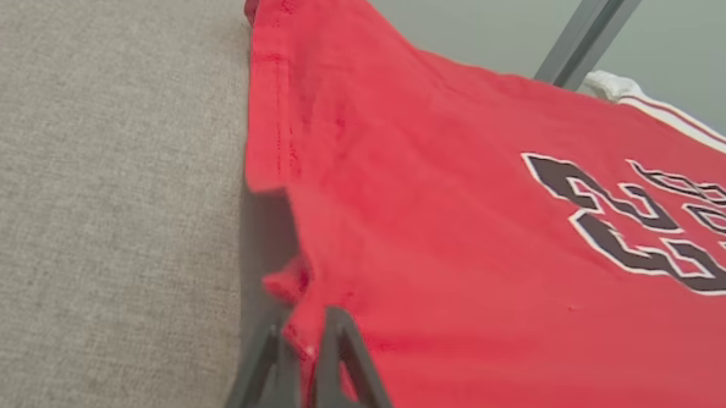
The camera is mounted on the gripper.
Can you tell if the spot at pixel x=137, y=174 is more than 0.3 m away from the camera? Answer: no
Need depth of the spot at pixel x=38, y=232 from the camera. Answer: 0.172 m
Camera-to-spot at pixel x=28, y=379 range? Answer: 0.138 m
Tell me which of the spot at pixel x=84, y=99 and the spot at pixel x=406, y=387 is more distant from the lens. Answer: the spot at pixel x=84, y=99
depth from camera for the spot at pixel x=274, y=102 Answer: 0.247 m
